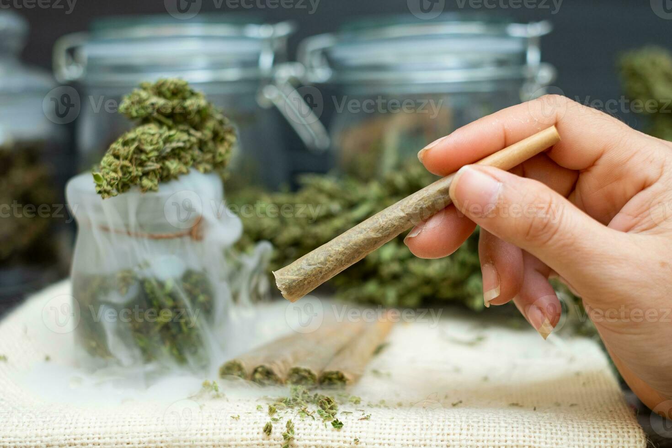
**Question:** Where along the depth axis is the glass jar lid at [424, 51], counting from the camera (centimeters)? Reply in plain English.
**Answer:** The estimated depth of the glass jar lid at [424, 51] from the camera is 44.4 cm.

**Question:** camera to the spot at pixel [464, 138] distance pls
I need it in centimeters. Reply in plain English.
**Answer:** The distance from the camera to the spot at pixel [464, 138] is 32.3 cm.

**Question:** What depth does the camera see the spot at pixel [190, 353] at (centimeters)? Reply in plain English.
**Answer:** The distance between the camera and the spot at pixel [190, 353] comes out to 34.2 cm.

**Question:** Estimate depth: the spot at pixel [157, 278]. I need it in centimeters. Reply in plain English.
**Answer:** The range from the camera to the spot at pixel [157, 278] is 33.5 cm.

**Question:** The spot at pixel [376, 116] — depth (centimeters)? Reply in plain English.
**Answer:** From where the picture was taken, the spot at pixel [376, 116] is about 46.8 cm away.

